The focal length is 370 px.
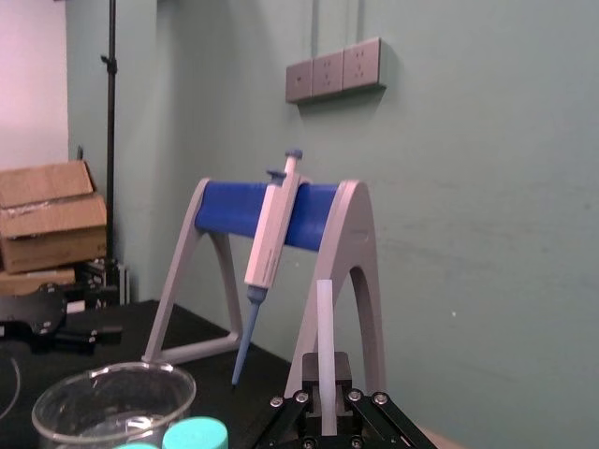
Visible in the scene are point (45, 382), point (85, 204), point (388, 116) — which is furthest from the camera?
point (85, 204)

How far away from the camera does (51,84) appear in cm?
233.2

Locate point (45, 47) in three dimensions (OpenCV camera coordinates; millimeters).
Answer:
(-1615, -1150, 2289)

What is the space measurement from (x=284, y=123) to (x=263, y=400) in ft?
2.30

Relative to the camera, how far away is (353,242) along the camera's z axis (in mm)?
339

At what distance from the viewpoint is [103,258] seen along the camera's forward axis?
5.677 feet

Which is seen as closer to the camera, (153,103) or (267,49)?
(267,49)

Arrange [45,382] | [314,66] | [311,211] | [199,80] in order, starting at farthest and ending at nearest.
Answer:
1. [199,80]
2. [314,66]
3. [45,382]
4. [311,211]

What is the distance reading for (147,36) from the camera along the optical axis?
1.50m

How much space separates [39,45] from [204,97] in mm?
1828

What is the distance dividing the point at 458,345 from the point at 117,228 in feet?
5.41

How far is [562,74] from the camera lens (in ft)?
1.80

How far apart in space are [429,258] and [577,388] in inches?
11.51

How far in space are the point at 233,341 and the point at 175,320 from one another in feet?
0.59

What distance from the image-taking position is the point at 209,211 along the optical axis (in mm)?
511

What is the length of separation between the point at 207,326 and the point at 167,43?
1.18 metres

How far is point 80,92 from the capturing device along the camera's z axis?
2.17 m

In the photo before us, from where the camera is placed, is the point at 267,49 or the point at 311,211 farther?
the point at 267,49

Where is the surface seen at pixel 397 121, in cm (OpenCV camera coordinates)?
(18.8, -21.9, 73.5)

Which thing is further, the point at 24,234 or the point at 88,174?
the point at 88,174

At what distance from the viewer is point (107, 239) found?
3.761 feet

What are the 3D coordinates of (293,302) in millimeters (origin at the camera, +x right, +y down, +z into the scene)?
(-25, 183, 935)

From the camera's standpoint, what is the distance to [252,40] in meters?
1.03
